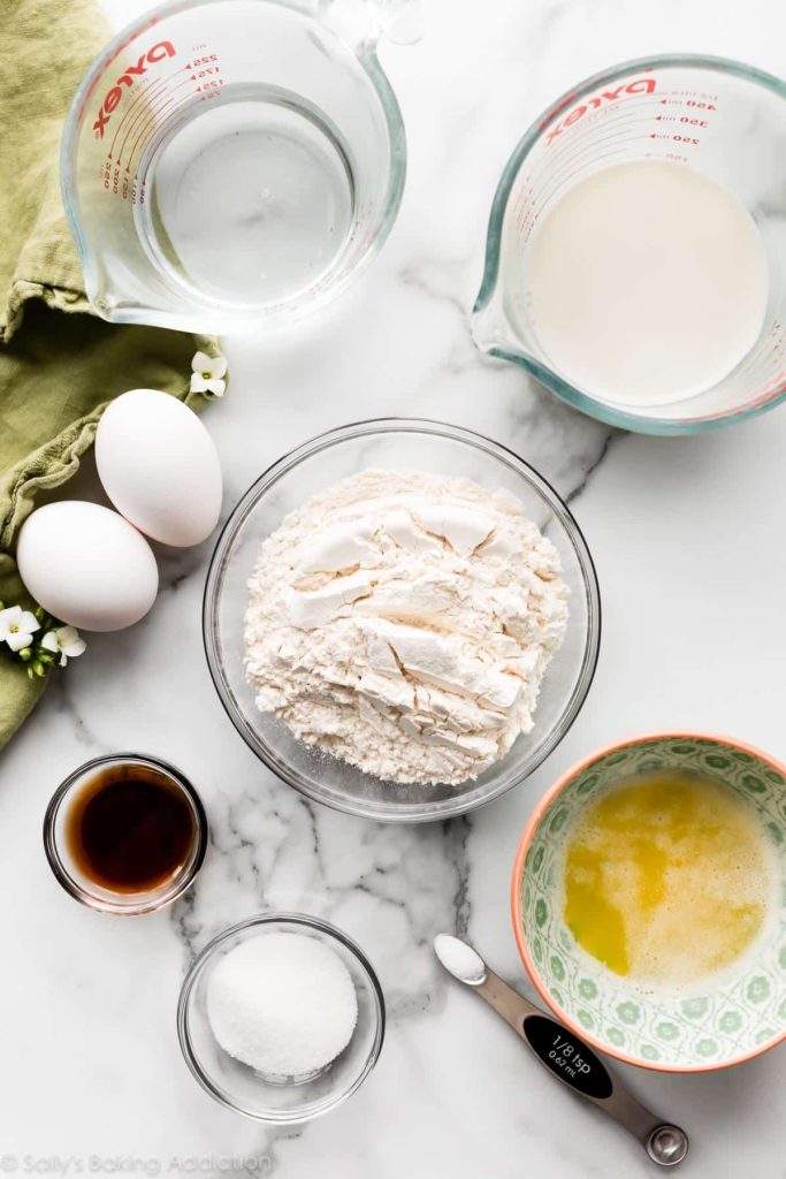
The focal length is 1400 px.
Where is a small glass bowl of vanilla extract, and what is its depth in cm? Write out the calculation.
Position in the image: (126, 834)
Edge pixels: (44, 845), (206, 823)
Apparent span = sqrt((206 - 44)**2 + (845 - 823)**2) = 163 px
Physical span ~ 5.9 cm
Distance = focal length * physical span / apparent span = 1400 * 5.9 / 163 = 50.7 cm
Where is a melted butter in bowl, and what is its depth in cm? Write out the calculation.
Position in the image: (669, 879)
Edge pixels: (577, 937), (757, 820)
Apparent span = sqrt((757 - 577)**2 + (937 - 820)**2) = 215 px
Physical span ~ 7.5 cm
Distance = focal length * physical span / apparent span = 1400 * 7.5 / 215 = 48.8 cm
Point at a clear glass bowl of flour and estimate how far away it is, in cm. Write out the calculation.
Position in the image: (397, 457)
Edge pixels: (373, 423), (419, 822)
Apparent span = sqrt((419 - 373)**2 + (822 - 423)**2) = 402 px
Physical span ~ 14.1 cm
Distance = focal length * physical span / apparent span = 1400 * 14.1 / 402 = 49.1 cm
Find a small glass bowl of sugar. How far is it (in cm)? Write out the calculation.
Position in the image: (282, 1019)
Edge pixels: (242, 1113), (320, 922)
Apparent span = sqrt((320 - 242)**2 + (1113 - 922)**2) = 206 px
Physical span ~ 7.3 cm
Distance = focal length * physical span / apparent span = 1400 * 7.3 / 206 = 49.6 cm
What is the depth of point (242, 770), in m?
0.505
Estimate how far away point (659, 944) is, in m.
0.485
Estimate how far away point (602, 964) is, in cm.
48.4
